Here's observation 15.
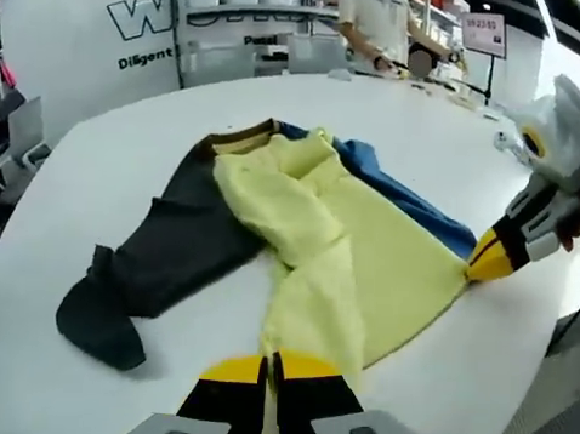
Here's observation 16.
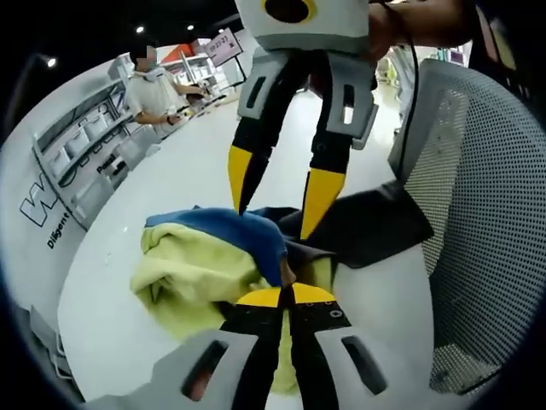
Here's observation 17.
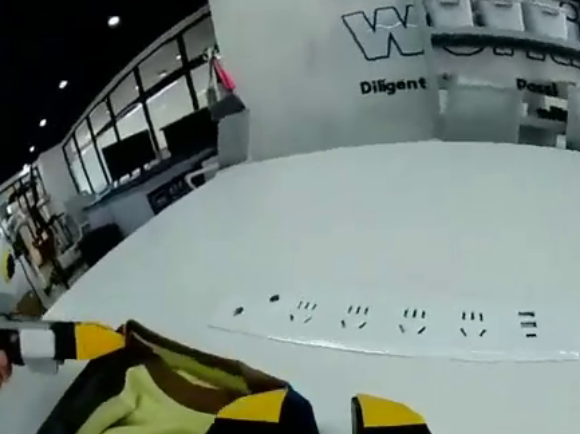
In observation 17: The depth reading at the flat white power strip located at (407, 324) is 17.2cm.
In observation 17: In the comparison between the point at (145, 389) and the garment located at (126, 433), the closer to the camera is the garment located at (126, 433).
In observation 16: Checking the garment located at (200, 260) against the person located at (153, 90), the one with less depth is the garment.
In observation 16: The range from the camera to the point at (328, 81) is 9.2cm.
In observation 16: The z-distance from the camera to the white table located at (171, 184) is 40.3cm.
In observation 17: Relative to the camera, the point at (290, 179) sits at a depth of 60.2cm.
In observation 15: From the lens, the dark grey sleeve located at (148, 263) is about 20.6cm away.
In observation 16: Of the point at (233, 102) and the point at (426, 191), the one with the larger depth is the point at (233, 102).
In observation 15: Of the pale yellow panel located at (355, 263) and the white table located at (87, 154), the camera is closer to the pale yellow panel.
